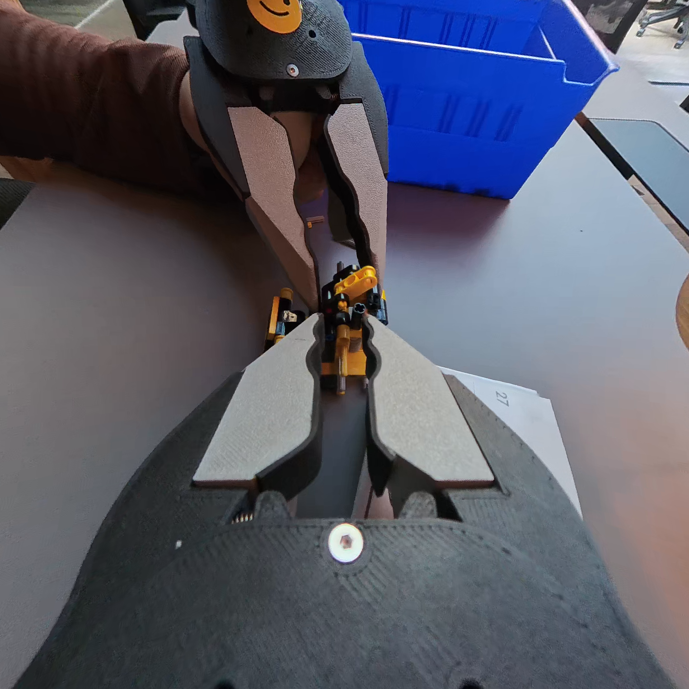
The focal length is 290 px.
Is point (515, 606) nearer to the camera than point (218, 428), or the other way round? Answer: point (515, 606)
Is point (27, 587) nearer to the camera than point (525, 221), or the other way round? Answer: point (27, 587)
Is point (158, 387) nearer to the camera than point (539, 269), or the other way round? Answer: point (158, 387)
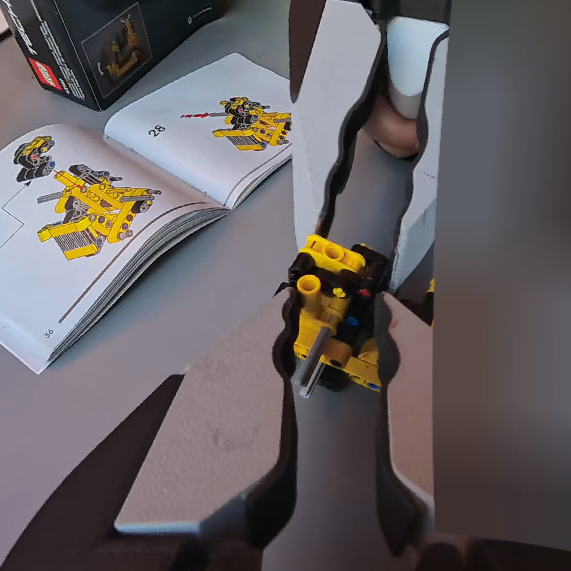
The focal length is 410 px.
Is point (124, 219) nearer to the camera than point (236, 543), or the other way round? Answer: point (236, 543)
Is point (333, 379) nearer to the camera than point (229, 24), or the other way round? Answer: point (333, 379)
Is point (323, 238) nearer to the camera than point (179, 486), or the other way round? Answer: point (179, 486)
